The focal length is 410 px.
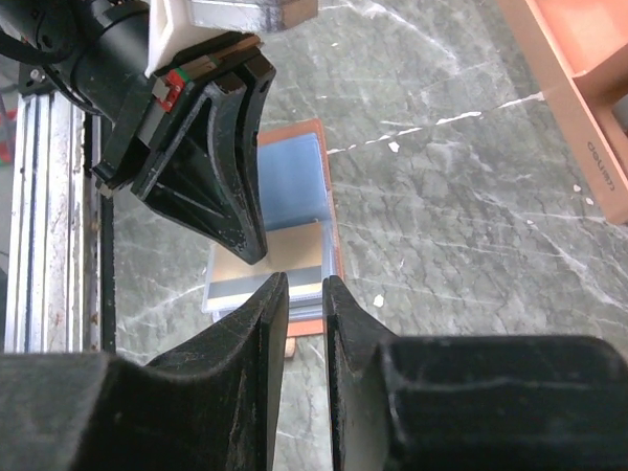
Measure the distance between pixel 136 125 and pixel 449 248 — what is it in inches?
7.91

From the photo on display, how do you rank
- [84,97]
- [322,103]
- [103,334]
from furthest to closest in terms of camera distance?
[103,334] > [322,103] > [84,97]

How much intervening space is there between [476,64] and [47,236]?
1.328ft

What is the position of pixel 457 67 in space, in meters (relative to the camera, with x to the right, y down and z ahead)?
(0.105, -0.123, 0.297)

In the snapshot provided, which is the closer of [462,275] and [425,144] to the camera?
[462,275]

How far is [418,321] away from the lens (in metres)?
0.271

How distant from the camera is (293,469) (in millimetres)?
278

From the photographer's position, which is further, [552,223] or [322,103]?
[322,103]

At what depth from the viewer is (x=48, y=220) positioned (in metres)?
0.397

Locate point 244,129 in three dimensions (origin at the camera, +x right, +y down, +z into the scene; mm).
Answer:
(-37, -57, 221)

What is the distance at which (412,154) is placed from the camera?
0.295 meters

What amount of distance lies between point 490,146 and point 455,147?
23 mm

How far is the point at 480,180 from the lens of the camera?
276mm

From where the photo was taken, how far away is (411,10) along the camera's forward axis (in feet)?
1.042

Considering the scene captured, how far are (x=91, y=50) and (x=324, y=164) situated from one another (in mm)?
166

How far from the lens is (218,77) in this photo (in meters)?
0.183

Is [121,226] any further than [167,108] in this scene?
Yes

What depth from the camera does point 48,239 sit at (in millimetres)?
392

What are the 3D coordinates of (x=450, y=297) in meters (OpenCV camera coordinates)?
(0.089, 0.041, 0.268)

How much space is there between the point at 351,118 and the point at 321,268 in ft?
0.396

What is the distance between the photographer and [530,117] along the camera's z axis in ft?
0.898

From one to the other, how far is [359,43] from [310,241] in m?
0.167

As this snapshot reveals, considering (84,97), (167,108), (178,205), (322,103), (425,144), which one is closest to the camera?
(167,108)
